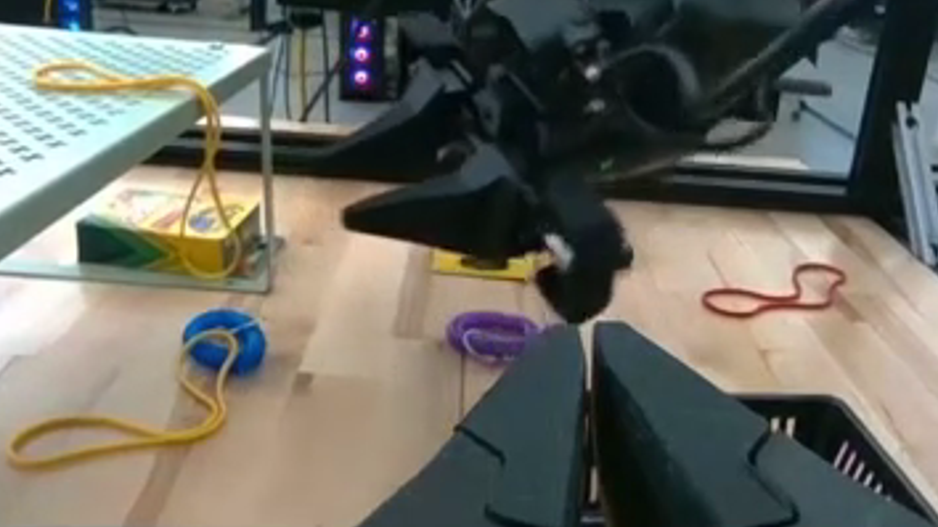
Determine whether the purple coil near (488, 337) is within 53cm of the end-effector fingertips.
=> yep
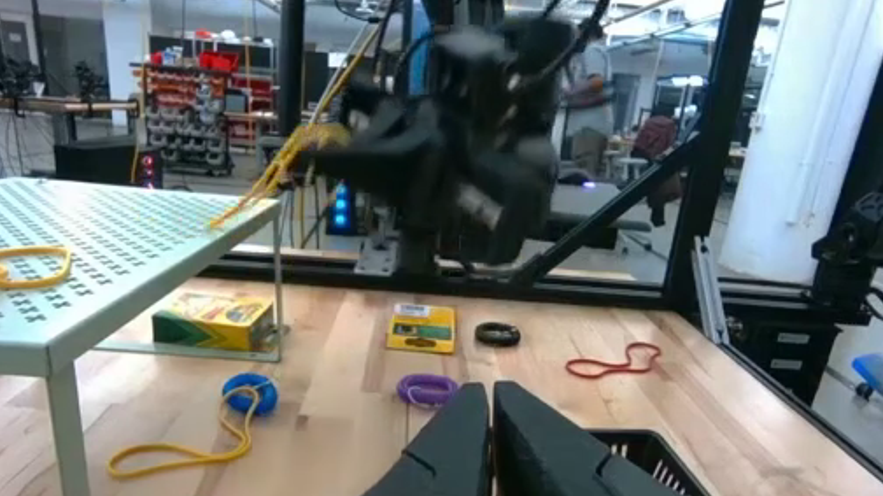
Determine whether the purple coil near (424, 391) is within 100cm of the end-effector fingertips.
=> yep
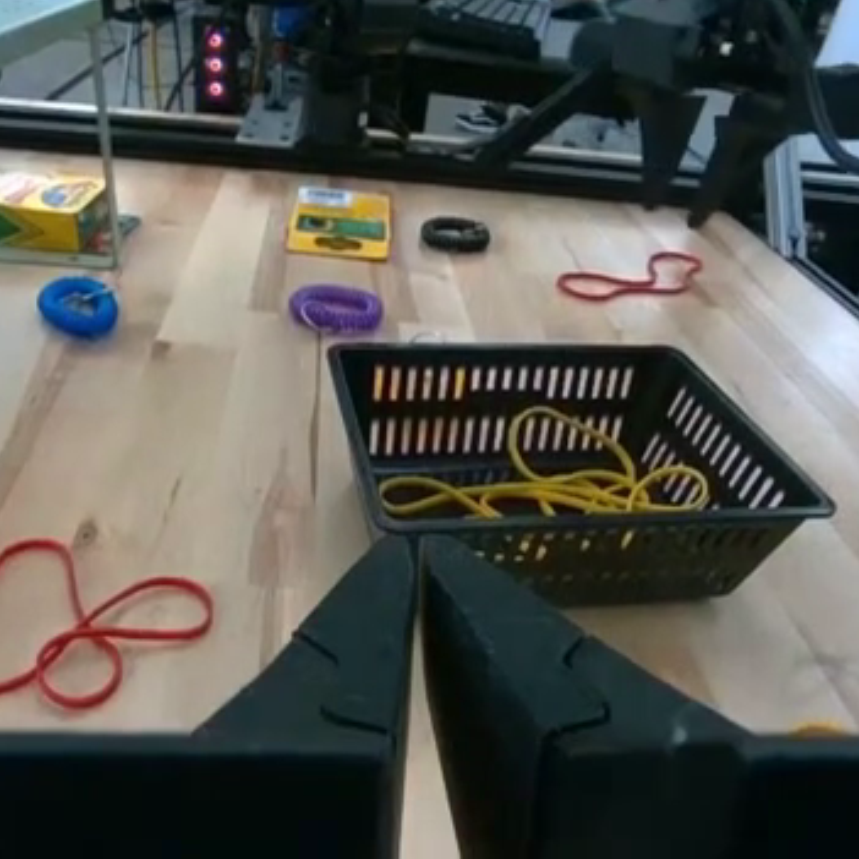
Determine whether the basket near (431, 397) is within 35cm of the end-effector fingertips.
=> yep
